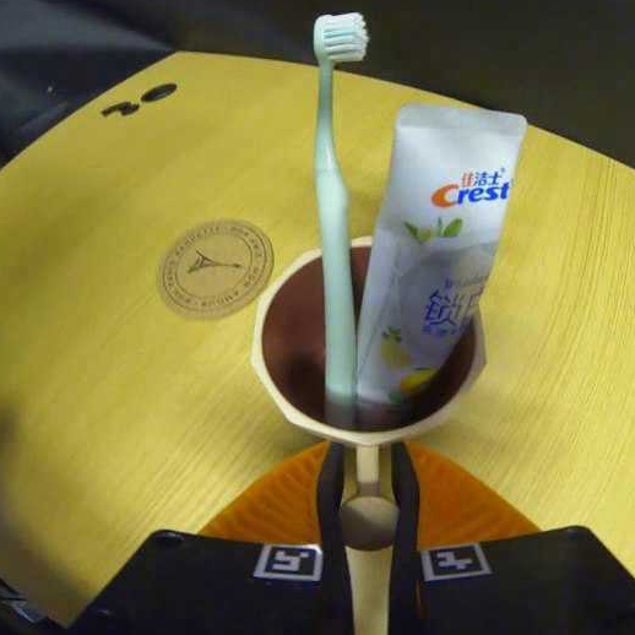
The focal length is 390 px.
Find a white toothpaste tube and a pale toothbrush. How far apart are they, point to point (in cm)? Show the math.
White toothpaste tube: pixel (456, 144), depth ≈ 8.5 cm
Pale toothbrush: pixel (337, 27), depth ≈ 10.4 cm
Offset in the image plane ≈ 6.1 cm
Depth offset = 10.4 - 8.5 = 1.9 cm
Total distance = √(offset in the image plane² + depth offset²) = √(6.1² + 1.9²) = 6.4 cm
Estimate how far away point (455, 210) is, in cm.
9.2
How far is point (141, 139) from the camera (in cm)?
39.2
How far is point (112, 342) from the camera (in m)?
0.23
